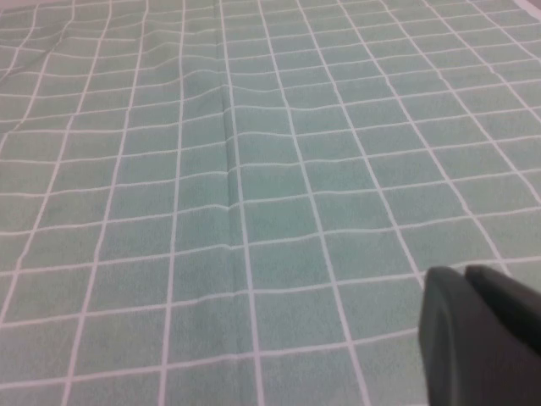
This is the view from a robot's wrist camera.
Distance of point (163, 315) from the lens? Round it.
Answer:
11 inches.
What's the camera's distance to point (352, 391)? Round it.
Answer:
9 inches.
Where along the depth axis is point (528, 232), counting from the camera? Round it.
Answer:
12 inches.
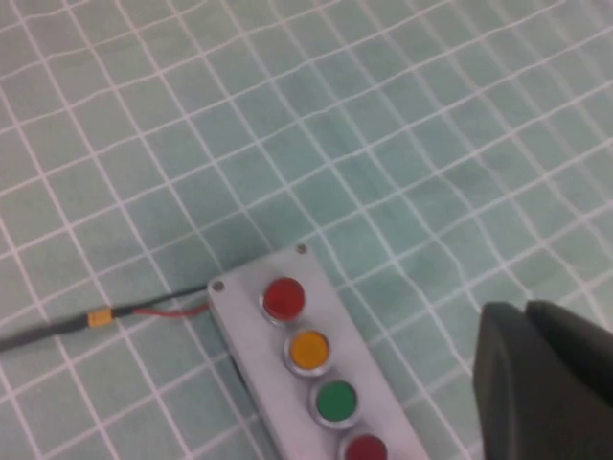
Distance of point (399, 256) from the lens? Round it.
Answer:
18 inches.
What's the camera's distance to point (357, 160)? Round it.
Answer:
19 inches.
Where along the depth axis is point (251, 224), counting from the camera? Round it.
Answer:
18 inches.
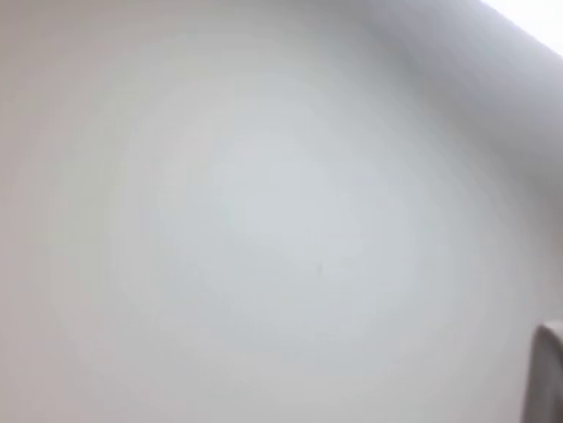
Distance of point (211, 8) from the lens? Round it.
Answer:
42 inches.
What's the camera's distance to point (307, 221)? Round it.
Answer:
38 inches.
Where along the depth axis is point (101, 334), counting from the camera? Round it.
Answer:
32 inches.
